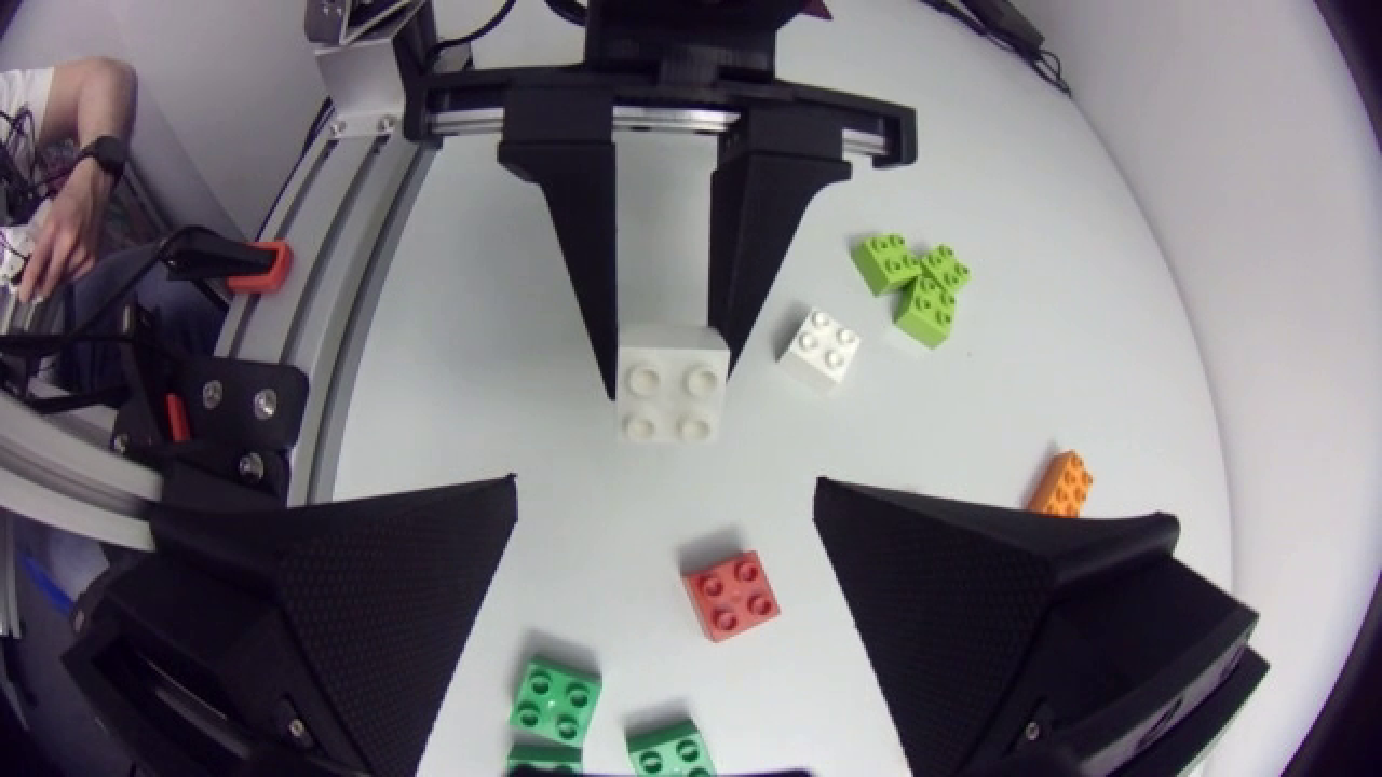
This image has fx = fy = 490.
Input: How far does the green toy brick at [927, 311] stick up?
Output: approximately 23 mm
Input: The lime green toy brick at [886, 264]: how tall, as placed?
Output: approximately 23 mm
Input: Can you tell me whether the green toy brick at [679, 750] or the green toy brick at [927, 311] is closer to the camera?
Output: the green toy brick at [679, 750]
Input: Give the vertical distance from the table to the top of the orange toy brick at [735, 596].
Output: approximately 23 mm
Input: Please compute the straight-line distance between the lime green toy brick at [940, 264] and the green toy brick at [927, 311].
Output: approximately 42 mm
